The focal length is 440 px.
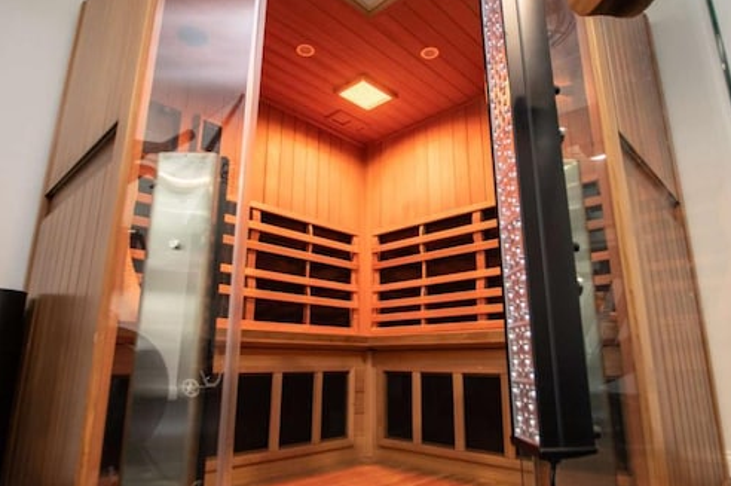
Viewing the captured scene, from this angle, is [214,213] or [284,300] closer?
[214,213]

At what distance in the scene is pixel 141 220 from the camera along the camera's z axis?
1.22 m

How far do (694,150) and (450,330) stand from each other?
4.32 feet

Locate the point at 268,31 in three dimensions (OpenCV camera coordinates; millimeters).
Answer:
(-452, -999, 2151)

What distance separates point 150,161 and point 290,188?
135cm

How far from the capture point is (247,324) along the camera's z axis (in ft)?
7.21

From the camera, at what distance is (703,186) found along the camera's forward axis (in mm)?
1261

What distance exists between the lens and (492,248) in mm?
2220

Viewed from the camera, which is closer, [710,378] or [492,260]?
[710,378]

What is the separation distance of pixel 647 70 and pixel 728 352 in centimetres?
113

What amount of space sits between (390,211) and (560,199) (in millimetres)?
2115

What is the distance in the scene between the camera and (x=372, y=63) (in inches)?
92.4

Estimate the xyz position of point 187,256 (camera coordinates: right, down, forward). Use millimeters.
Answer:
(-469, 37, 1210)

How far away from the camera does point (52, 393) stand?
1290mm

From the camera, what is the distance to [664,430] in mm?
982

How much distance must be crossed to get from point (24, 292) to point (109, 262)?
800 millimetres

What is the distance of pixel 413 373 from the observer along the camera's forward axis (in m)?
2.36

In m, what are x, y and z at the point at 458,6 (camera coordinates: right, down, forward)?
(0.42, -1.06, 1.97)

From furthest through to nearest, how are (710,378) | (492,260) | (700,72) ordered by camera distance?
(492,260) > (710,378) > (700,72)

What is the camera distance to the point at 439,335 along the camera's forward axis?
7.22 ft

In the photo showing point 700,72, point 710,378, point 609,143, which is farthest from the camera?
point 710,378

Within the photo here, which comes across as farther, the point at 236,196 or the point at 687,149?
the point at 687,149

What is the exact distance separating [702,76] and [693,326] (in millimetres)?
815
